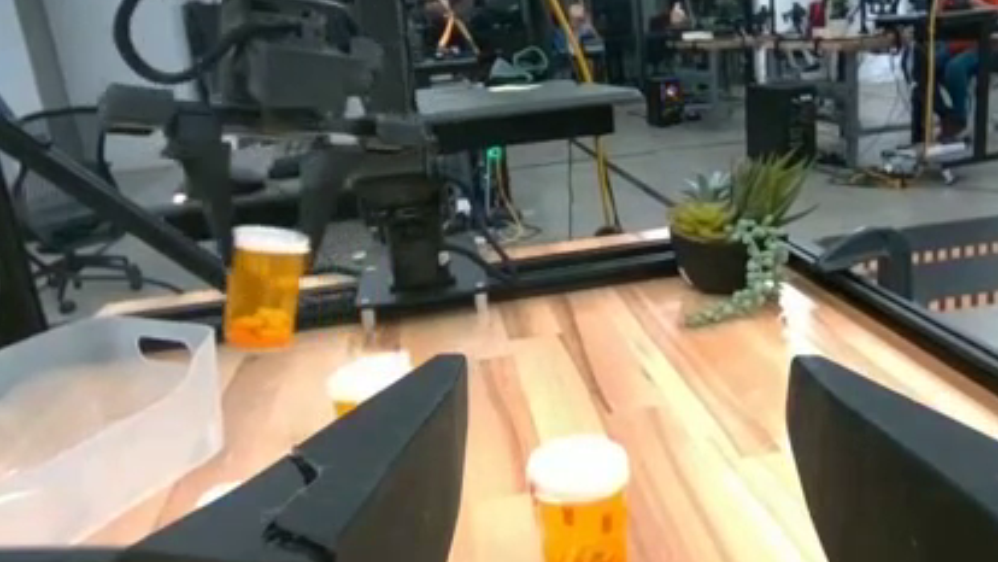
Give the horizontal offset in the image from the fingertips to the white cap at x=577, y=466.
left 0.5 cm
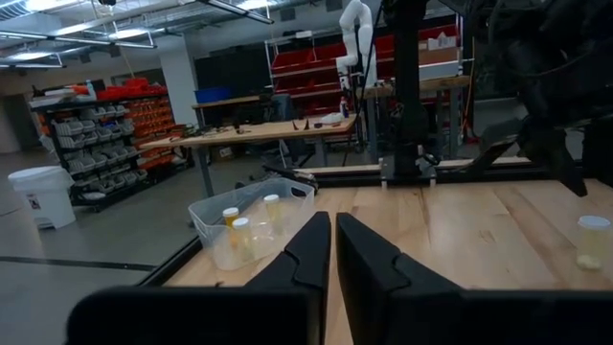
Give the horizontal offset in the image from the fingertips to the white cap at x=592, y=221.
right 32.6 cm
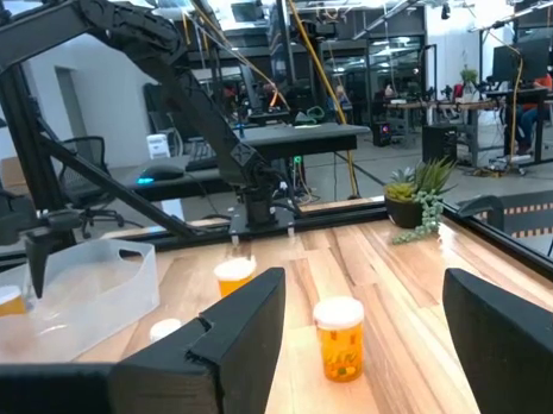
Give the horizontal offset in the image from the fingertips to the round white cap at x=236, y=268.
left 13.0 cm
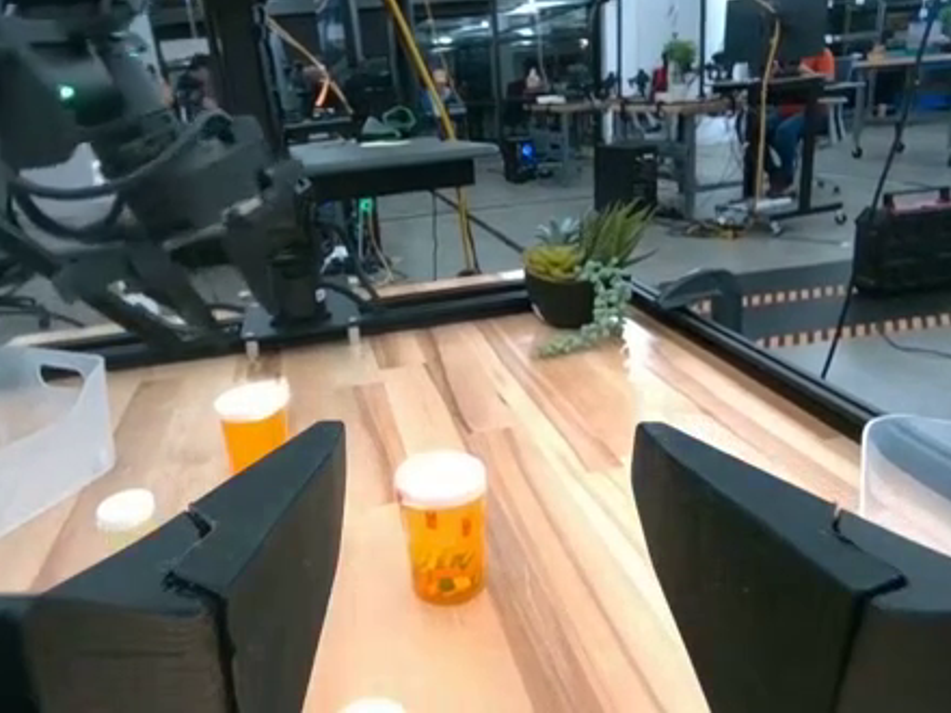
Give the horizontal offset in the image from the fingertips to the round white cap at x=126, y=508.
left 21.3 cm
